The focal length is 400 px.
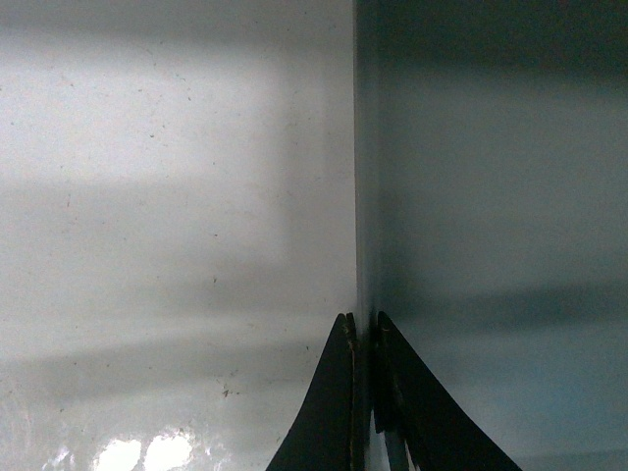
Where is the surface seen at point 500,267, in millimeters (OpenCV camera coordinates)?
(47, 6, 106)

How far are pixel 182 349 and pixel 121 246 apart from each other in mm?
29

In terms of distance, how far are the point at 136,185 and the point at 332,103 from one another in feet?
0.172

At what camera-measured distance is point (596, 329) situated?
0.378 ft

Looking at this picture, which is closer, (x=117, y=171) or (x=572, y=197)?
(x=117, y=171)

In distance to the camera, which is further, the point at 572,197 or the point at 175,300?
the point at 572,197

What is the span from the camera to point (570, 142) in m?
0.109

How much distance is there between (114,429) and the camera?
0.098 meters

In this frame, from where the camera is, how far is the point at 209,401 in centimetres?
10.1

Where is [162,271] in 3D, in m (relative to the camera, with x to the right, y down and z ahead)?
(-0.039, 0.007, 0.097)

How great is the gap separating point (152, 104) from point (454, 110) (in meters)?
0.076

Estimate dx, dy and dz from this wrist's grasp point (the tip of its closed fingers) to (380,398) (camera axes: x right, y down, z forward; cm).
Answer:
(0.3, 1.1, -1.5)

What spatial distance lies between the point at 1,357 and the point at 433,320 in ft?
0.362

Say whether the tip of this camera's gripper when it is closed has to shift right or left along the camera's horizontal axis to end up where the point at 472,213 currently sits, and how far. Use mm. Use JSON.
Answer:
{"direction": "right", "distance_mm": 30}

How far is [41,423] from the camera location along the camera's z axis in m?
0.095

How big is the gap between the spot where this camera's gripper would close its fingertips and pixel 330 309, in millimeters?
9

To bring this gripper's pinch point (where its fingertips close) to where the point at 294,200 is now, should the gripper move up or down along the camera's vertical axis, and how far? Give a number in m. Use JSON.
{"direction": "up", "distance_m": 0.034}

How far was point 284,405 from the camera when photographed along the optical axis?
0.104 m

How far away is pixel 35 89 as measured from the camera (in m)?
0.092

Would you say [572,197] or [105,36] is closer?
[105,36]

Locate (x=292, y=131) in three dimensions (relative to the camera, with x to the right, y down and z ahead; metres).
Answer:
(-0.008, -0.028, 0.100)

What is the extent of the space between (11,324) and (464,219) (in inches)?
4.50

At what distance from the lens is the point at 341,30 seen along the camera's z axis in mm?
100

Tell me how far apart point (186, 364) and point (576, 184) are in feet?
0.402

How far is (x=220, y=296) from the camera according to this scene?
0.324 ft
